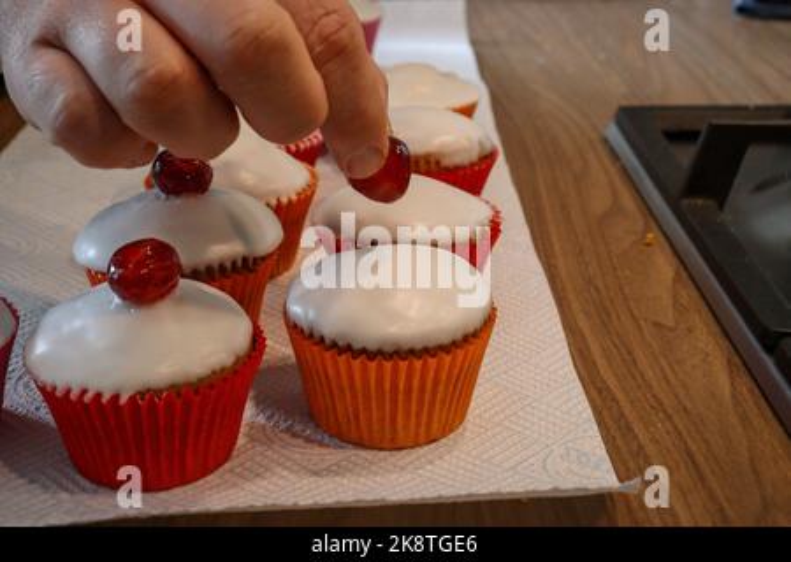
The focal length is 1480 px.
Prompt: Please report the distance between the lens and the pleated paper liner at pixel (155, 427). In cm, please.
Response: Roughly 44.2 centimetres.

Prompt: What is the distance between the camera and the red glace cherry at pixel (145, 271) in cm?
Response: Roughly 44.0 centimetres from the viewpoint.

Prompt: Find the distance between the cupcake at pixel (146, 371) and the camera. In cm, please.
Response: It's roughly 43.4 centimetres from the lens.

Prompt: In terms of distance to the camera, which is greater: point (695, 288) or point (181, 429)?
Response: Point (695, 288) lies farther out.

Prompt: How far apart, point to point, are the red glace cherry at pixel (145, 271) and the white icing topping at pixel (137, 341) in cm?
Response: The distance is about 2.1 centimetres.

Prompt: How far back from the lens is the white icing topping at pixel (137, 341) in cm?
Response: About 43.8 centimetres from the camera.

